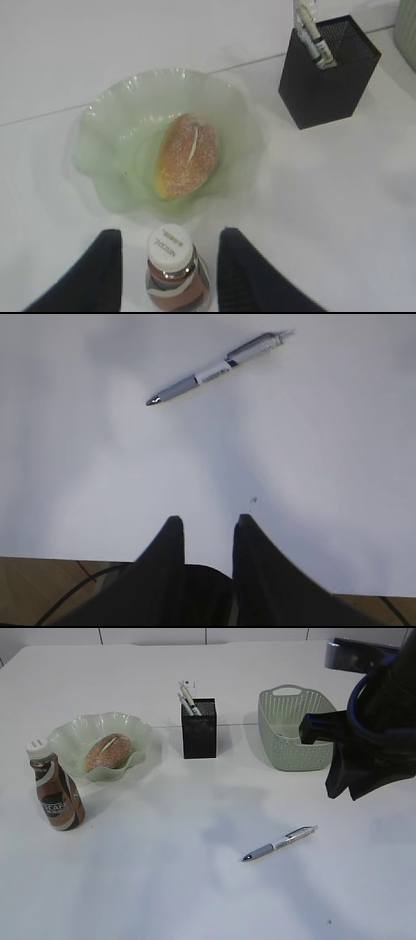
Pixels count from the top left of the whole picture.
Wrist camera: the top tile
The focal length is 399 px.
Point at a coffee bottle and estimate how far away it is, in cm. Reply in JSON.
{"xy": [178, 284], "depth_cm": 29.8}
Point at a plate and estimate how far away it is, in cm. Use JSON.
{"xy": [96, 146], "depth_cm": 48.4}
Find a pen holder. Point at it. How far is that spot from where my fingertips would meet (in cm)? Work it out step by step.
Where the fingertips would meet: pixel (169, 257), depth ≈ 12.0 cm
Pen holder: pixel (329, 72), depth ≈ 42.9 cm
Forward = object depth - fingertip depth = 42.9 - 12.0 = 30.9 cm
Right of the fingertips ≈ 17.6 cm
Down from the fingertips ≈ -11.6 cm
Straight-line distance = sqrt(forward^2 + right^2 + down^2) = sqrt(30.9^2 + 17.6^2 + (-11.6)^2) = 37.4 cm
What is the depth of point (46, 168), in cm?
51.8
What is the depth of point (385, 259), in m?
0.415
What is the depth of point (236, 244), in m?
0.105
